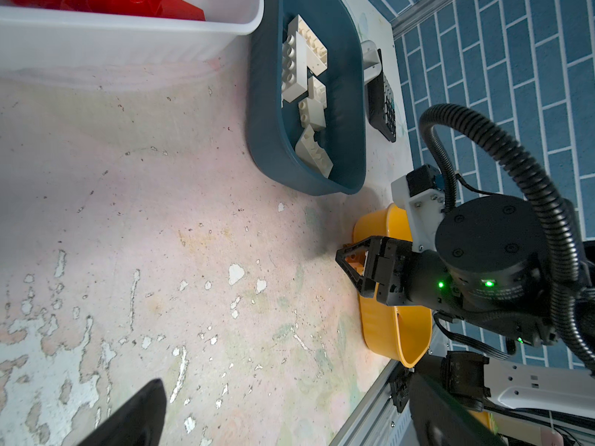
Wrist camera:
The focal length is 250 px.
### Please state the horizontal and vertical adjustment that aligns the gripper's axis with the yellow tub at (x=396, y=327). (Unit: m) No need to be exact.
0.17 to the right, then 0.18 down

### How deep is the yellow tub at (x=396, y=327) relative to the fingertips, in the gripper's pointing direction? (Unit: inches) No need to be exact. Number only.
9

